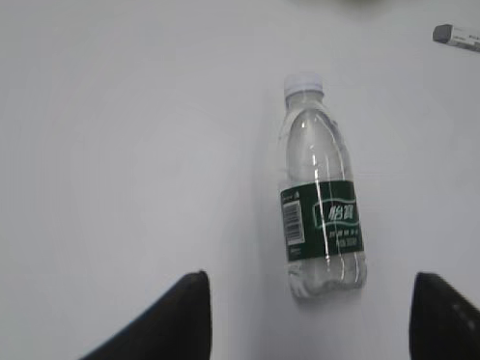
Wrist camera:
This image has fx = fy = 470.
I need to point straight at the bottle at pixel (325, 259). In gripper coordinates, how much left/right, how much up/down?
right: 1.5 cm, down: 9.9 cm

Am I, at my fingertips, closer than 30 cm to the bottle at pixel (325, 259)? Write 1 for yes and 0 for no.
1

